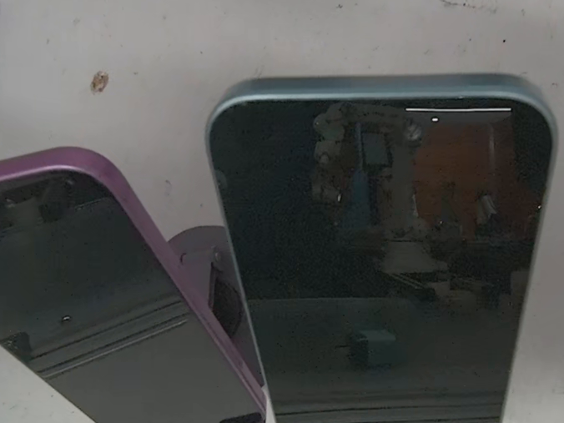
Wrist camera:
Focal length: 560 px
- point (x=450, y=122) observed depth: 10.5 centimeters
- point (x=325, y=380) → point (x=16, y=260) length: 9.3 centimeters
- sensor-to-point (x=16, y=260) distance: 16.0 centimeters
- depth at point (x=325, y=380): 15.8 centimeters
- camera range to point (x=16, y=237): 15.5 centimeters
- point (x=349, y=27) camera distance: 30.4 centimeters
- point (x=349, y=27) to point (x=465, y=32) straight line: 6.1 centimeters
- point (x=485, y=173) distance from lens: 11.0 centimeters
